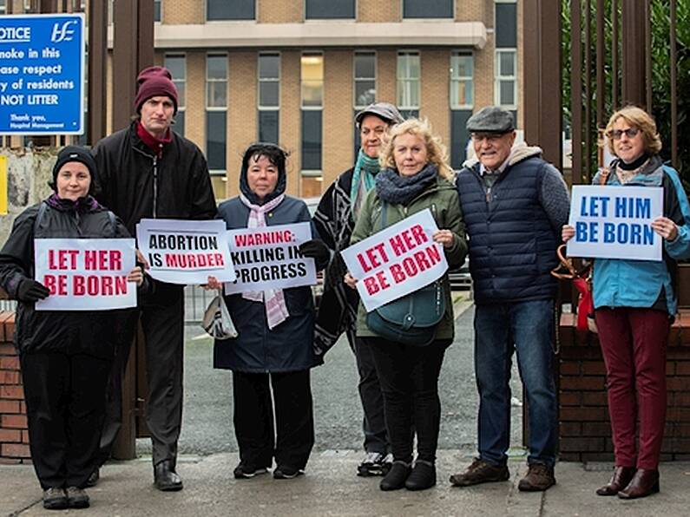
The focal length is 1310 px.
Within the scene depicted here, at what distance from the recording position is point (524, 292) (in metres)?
6.61

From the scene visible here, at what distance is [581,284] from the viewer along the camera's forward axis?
6793 millimetres

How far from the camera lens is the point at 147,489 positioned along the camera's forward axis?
7.04 metres

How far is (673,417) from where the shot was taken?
7301 millimetres

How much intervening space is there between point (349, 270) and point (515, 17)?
1897 inches

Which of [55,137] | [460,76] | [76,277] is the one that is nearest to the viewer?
[76,277]

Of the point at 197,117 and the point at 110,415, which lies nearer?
the point at 110,415

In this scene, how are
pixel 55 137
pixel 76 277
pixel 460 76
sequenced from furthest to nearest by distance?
pixel 460 76, pixel 55 137, pixel 76 277

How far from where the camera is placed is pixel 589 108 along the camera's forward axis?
299 inches

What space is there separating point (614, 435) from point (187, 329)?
44.7 ft

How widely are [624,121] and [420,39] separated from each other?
4540 centimetres

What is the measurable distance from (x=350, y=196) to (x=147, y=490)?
6.39 ft

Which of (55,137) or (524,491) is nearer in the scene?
(524,491)

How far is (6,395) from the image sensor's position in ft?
25.2

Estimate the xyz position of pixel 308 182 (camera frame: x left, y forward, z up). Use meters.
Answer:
(1.46, 52.50, 3.05)

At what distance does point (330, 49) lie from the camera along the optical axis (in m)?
52.0

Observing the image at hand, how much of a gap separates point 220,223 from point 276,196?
374mm

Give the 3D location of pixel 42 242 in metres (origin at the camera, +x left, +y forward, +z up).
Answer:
(1.51, 6.52, 0.08)

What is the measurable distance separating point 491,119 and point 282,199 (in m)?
1.32

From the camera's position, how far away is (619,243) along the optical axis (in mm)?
6500

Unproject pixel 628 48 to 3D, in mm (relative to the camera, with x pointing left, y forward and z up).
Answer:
(-1641, 7566, 1217)

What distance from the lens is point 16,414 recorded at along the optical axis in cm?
769

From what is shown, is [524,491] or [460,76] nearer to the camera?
[524,491]
